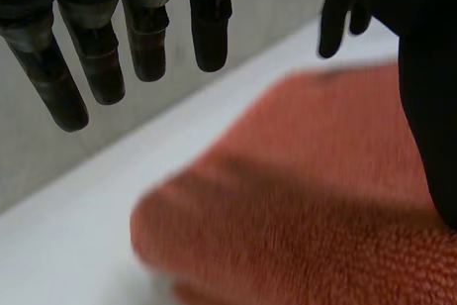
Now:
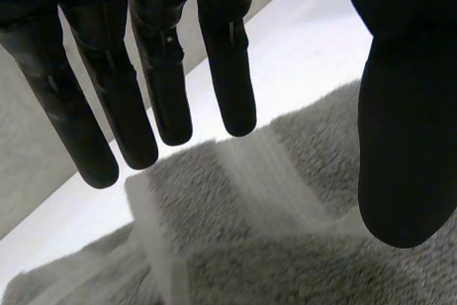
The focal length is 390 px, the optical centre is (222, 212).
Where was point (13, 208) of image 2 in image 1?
[16, 186]
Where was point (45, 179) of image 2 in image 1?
[53, 163]
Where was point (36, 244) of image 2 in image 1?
[20, 230]
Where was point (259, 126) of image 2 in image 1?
hidden
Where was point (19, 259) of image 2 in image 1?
[0, 242]
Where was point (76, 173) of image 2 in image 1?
[85, 162]
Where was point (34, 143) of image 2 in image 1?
[48, 125]
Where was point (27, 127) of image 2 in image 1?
[43, 108]
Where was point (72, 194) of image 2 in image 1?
[72, 184]
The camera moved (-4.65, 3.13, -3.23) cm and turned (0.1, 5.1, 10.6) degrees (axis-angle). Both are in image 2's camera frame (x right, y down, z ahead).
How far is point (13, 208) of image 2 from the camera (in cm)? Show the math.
Same point in image 1: (16, 186)
Lens distortion: small
With the camera's turn undone = (16, 186) rotated by (-0.1, -5.1, -10.6) degrees = (-32, 229)
Disparity in x = -32 - 13 = -45 px
Pixels from centre = -32 - 222 = -254 px
Depth = (focal length * move right - pixels from centre * move ahead) / disparity = (390 * (-4.65) - (-254) * (-3.23)) / (-45) = (-1813.5 - 820.42) / (-45) = -2633.92 / (-45) = 58.5 cm
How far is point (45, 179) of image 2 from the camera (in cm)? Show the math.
Same point in image 1: (53, 163)
Lens distortion: small
With the camera's turn undone = (53, 163) rotated by (-0.1, -5.1, -10.6) degrees = (4, 198)
Disparity in x = 4 - 45 = -41 px
Pixels from centre = 4 - 222 = -218 px
Depth = (focal length * move right - pixels from centre * move ahead) / disparity = (390 * (-4.65) - (-218) * (-3.23)) / (-41) = (-1813.5 - 704.14) / (-41) = -2517.64 / (-41) = 61.4 cm
